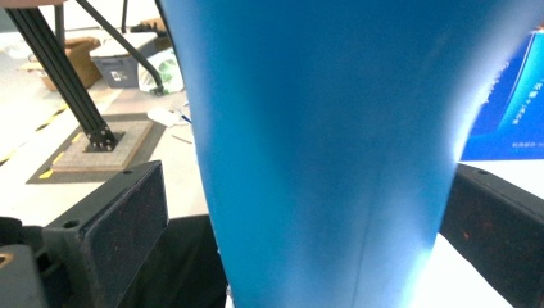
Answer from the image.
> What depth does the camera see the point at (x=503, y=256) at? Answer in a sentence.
The estimated depth of the point at (x=503, y=256) from the camera is 0.07 m.
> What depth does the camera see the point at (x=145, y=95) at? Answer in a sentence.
The estimated depth of the point at (x=145, y=95) from the camera is 2.16 m.
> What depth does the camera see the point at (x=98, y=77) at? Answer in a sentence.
The estimated depth of the point at (x=98, y=77) from the camera is 2.53 m.
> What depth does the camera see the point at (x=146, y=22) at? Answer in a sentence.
The estimated depth of the point at (x=146, y=22) from the camera is 2.94 m.
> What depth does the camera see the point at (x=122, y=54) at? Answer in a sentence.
The estimated depth of the point at (x=122, y=54) from the camera is 2.15 m.
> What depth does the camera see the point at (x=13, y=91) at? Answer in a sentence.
The estimated depth of the point at (x=13, y=91) from the camera is 2.46 m.
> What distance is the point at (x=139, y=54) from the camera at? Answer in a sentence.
From where the picture was taken, the point at (x=139, y=54) is about 2.00 m away.
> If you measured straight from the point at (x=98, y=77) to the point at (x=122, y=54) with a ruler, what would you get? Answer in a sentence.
The Euclidean distance from the point at (x=98, y=77) to the point at (x=122, y=54) measures 0.58 m.
